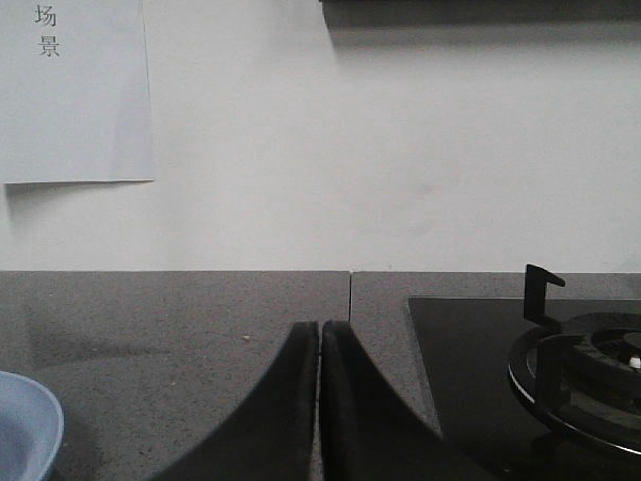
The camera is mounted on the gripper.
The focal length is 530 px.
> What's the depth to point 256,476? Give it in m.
0.063 m from the camera.
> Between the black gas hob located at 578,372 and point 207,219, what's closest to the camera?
The black gas hob located at 578,372 is closer.
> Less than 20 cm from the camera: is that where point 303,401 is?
yes
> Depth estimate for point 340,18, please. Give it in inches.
About 23.6 in from the camera.
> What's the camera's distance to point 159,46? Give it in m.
About 0.612 m.
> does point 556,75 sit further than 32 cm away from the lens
yes
